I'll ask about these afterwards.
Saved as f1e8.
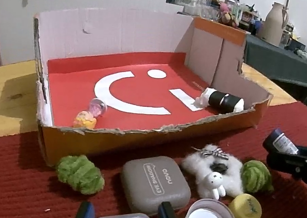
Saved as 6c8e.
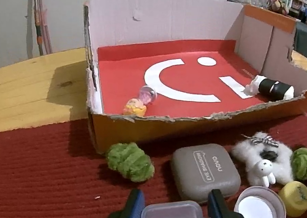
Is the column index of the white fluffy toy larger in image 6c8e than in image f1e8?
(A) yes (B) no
(A) yes
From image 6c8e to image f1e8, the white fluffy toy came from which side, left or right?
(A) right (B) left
(A) right
